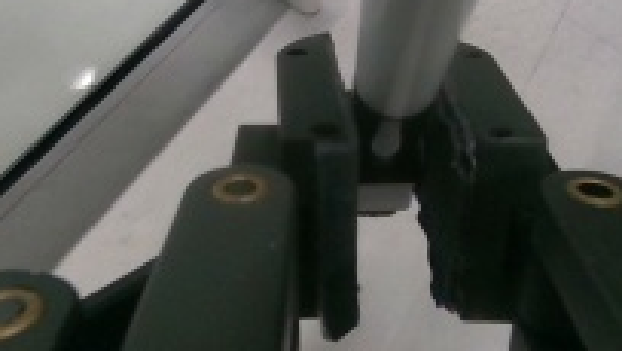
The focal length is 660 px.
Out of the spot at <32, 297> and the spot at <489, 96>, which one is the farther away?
the spot at <489, 96>
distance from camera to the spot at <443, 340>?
6.4 in
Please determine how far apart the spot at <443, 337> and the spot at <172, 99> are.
3.7 in
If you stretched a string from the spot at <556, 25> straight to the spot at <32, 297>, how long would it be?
8.2 in
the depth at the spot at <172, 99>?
7.1 in
